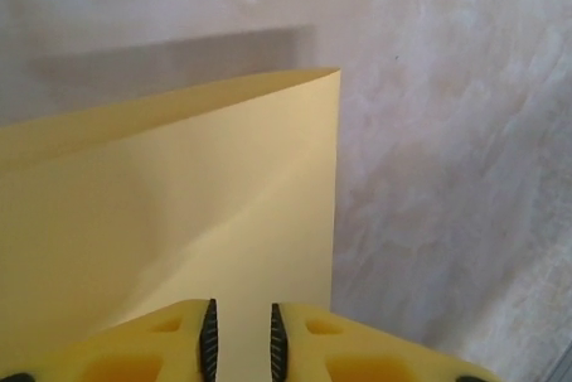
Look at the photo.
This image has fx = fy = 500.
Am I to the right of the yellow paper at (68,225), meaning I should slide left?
yes

